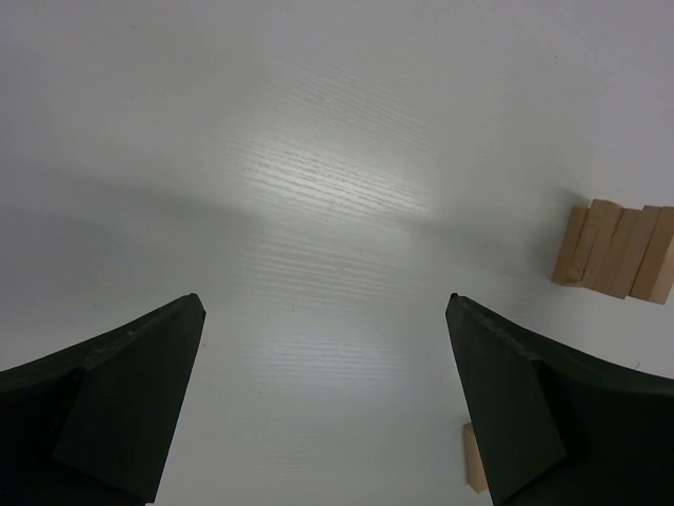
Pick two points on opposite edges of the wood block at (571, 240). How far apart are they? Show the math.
Real size ≈ 7.3 cm
Opposite edges: (562, 284), (578, 207)
Size in pixels = √((578 − 562)² + (284 − 207)²) = 79 px
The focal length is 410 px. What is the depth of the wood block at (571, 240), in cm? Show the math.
Depth = focal length × real size ÷ size in pixels = 410 × 7.3 ÷ 79 = 37.9 cm
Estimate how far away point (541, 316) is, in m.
0.398
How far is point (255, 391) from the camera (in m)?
0.297
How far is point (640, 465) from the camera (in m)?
0.058
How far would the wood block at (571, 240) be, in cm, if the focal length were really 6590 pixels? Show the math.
Depth = focal length × real size ÷ size in pixels = 6590 × 7.3 ÷ 79 = 608.9 cm
